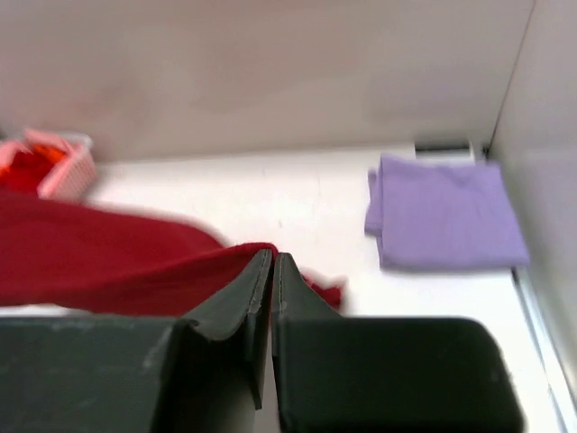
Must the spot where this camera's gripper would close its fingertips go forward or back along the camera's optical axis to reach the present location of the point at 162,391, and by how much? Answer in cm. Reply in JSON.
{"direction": "back", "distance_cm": 11.5}

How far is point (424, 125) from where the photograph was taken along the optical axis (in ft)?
2.452

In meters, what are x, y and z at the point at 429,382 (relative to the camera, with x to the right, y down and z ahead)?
(0.013, 0.015, 0.032)

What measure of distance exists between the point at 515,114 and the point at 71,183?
3.091ft

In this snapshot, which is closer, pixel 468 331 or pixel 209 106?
pixel 468 331

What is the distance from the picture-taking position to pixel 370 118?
745 mm

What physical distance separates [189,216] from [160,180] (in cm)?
15.8

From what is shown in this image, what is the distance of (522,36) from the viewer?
59.0 centimetres

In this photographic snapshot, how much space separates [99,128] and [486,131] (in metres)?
0.866

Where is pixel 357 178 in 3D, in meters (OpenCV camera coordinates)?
(0.140, -0.089, 0.720)

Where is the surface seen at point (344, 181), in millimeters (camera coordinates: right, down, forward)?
(114, -82, 721)

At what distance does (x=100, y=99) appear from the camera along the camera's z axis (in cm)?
75.9

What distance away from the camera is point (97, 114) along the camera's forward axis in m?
0.788

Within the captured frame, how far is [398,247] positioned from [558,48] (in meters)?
0.360

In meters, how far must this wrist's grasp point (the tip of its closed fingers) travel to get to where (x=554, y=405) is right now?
0.483

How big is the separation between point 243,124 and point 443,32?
1.384 feet

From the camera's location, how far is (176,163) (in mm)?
858

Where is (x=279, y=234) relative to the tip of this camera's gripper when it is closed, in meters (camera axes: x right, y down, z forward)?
(-0.012, 0.008, 0.517)

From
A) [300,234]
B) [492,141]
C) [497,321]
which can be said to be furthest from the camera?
[492,141]

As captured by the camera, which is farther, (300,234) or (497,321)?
(300,234)

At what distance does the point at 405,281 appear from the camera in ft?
1.849

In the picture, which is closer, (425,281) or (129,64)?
(425,281)

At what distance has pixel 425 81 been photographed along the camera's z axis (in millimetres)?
672

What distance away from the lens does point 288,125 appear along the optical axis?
774 mm

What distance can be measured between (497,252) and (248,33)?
22.00 inches

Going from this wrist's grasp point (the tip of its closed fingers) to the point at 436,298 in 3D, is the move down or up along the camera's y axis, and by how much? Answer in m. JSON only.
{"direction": "down", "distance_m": 0.100}

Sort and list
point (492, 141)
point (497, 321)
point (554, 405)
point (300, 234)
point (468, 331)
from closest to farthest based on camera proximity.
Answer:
point (468, 331)
point (554, 405)
point (497, 321)
point (300, 234)
point (492, 141)
